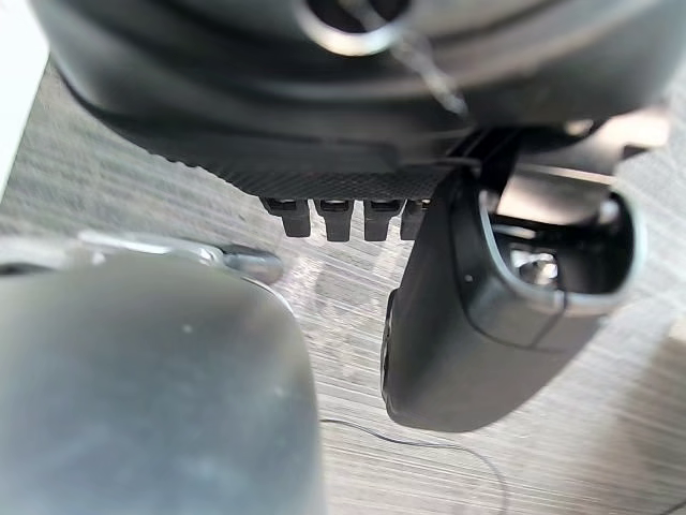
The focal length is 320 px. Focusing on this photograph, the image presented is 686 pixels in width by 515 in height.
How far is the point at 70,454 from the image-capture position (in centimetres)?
10.9

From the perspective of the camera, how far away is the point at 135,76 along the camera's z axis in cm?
4.4

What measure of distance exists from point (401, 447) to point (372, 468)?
8.5 centimetres

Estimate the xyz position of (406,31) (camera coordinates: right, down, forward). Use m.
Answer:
(0.005, -0.027, 0.036)

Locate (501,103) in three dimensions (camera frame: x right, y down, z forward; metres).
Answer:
(0.019, -0.022, 0.042)

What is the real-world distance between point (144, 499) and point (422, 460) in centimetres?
85.2

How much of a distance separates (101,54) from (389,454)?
2.942 feet

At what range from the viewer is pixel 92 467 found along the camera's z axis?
0.364 ft

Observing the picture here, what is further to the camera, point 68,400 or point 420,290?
point 68,400

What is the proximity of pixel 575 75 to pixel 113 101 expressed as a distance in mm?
64

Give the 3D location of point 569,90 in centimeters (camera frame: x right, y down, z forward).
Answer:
(2.6, -2.2, 3.9)

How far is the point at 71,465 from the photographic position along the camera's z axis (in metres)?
0.11

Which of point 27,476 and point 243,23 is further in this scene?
point 27,476

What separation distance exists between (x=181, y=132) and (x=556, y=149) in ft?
0.19

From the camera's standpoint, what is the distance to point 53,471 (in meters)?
0.10

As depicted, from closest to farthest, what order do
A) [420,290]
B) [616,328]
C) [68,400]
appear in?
[420,290], [68,400], [616,328]

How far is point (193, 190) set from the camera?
0.57 metres

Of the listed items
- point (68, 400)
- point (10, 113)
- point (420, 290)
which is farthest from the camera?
point (10, 113)

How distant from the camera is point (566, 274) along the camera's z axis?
0.05 metres

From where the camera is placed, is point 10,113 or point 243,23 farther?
point 10,113

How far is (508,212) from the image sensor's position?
0.171 ft

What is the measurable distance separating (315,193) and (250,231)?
558 millimetres

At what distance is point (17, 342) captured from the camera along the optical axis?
134 mm
